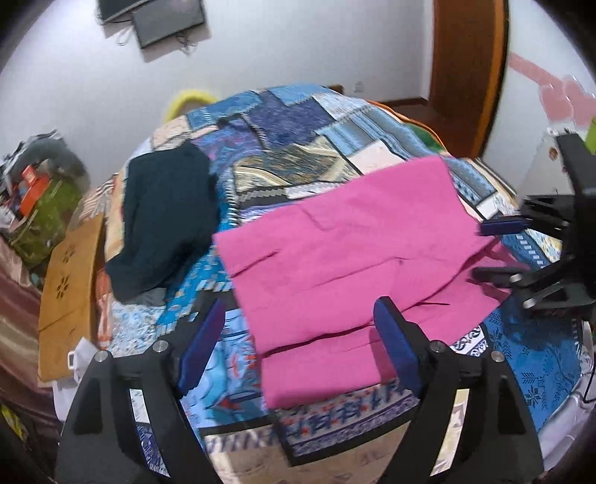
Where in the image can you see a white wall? column 298, row 45
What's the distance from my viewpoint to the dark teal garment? 33.4 cm
